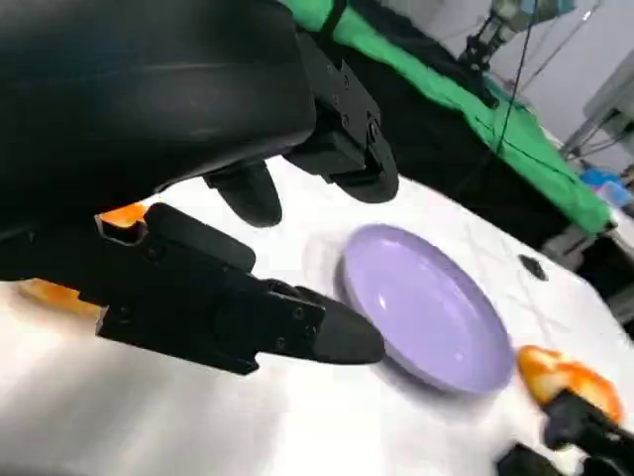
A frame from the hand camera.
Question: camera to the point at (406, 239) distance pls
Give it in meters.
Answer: 0.448

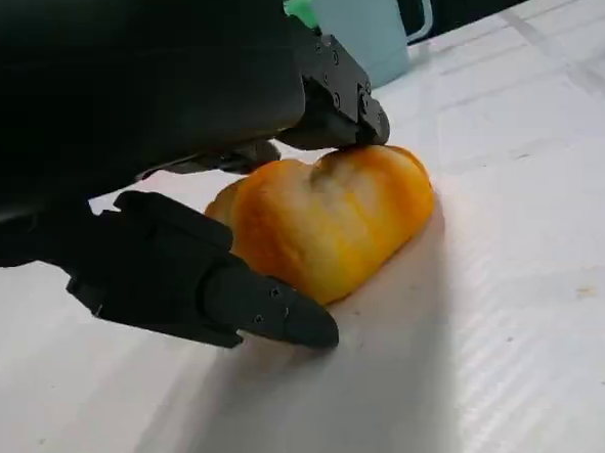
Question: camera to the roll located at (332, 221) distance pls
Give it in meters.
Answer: 0.144

